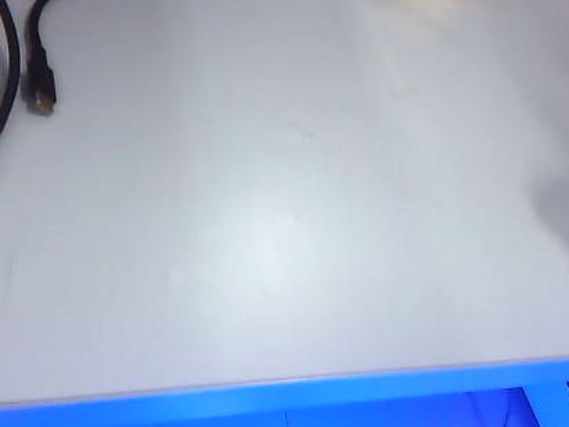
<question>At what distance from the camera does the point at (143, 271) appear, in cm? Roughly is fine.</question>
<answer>22 centimeters.</answer>
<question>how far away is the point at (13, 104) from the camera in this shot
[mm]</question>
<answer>252 millimeters.</answer>
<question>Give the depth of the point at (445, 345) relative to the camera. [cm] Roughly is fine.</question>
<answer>24 centimeters.</answer>
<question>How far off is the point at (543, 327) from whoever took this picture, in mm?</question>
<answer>255 millimeters.</answer>
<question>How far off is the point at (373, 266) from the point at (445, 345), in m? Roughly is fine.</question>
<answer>0.04 meters.</answer>
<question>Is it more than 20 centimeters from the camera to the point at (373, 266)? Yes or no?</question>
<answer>Yes.</answer>
